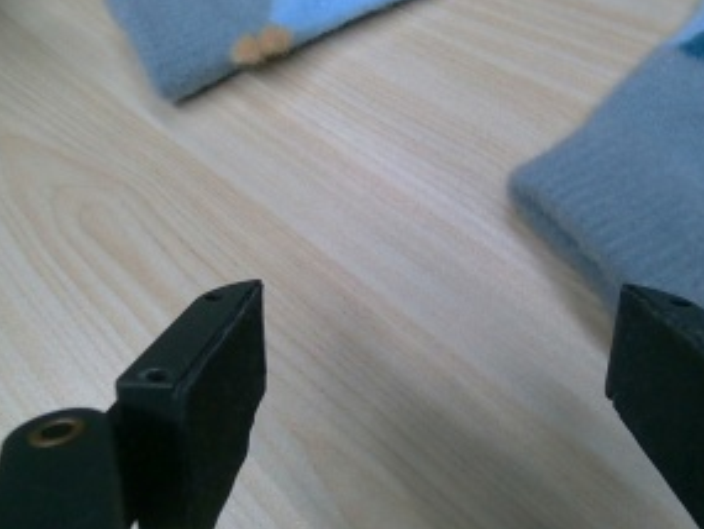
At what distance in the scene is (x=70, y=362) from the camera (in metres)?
0.152

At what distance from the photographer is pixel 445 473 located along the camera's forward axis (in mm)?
118

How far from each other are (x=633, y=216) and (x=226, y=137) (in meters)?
0.122

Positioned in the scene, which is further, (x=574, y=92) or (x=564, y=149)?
(x=574, y=92)

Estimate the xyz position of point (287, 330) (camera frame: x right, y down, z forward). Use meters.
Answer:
(-0.017, 0.017, 0.142)

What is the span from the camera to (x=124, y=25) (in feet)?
0.600

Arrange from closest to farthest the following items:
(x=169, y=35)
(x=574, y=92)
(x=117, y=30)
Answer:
(x=574, y=92), (x=169, y=35), (x=117, y=30)

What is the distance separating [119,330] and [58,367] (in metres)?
0.019

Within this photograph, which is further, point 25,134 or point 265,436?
point 25,134

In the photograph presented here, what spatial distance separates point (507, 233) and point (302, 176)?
63 mm

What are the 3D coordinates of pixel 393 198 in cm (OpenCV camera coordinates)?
(1.2, -1.8, 15.2)

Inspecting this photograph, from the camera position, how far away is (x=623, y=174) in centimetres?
12.4

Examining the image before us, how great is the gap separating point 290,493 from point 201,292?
60 millimetres

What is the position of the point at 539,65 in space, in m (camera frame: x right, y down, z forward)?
(0.057, -0.060, 0.161)

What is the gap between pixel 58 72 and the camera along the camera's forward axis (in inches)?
8.12

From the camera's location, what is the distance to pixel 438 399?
126mm

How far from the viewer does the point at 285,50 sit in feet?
0.575

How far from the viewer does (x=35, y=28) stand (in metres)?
0.221

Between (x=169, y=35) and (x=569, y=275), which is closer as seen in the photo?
(x=569, y=275)

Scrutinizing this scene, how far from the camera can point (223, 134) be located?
17.6cm

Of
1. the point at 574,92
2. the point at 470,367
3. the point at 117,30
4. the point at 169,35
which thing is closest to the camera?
the point at 470,367

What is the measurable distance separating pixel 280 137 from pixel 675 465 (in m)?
0.137

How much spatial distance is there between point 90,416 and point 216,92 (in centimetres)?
14.2
